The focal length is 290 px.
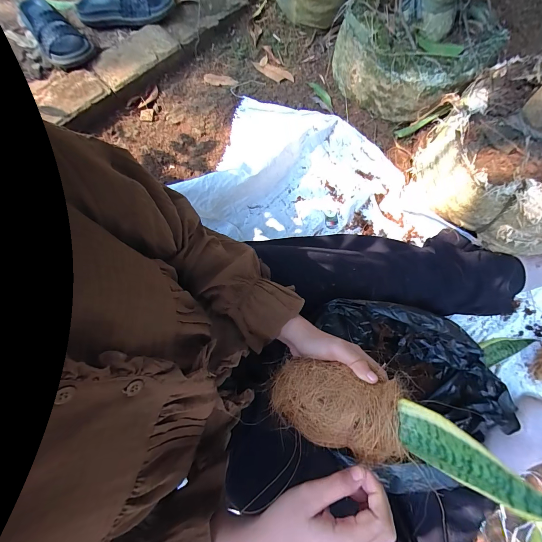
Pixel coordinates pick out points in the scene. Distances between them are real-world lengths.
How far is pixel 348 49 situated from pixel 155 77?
47.4 centimetres

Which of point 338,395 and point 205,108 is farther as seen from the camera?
point 205,108

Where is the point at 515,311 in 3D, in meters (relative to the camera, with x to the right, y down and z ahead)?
(0.529, 0.086, 0.627)

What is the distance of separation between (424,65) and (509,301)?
50.6 centimetres

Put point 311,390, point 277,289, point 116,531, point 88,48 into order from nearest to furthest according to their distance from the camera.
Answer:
1. point 116,531
2. point 311,390
3. point 277,289
4. point 88,48

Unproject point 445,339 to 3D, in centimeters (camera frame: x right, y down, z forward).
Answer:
(33.3, 13.0, 55.6)

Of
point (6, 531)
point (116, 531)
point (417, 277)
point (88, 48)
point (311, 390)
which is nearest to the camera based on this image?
point (6, 531)

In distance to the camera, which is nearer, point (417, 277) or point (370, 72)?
point (417, 277)

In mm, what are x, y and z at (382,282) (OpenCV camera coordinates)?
(196, 19, 511)

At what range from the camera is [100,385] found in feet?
0.742

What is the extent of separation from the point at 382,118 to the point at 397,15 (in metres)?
0.186

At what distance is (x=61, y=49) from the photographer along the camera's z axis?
2.223 ft

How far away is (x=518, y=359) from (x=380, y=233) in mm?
384

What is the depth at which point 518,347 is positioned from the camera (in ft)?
2.009

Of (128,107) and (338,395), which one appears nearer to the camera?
(338,395)

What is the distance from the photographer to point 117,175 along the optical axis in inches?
10.76

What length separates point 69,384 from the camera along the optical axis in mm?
206

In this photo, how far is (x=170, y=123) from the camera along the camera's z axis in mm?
719

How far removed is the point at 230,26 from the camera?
29.78 inches

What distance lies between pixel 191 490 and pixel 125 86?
814mm

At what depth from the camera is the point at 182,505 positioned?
322 millimetres

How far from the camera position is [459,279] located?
0.528 meters

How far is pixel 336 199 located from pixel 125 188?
504 mm
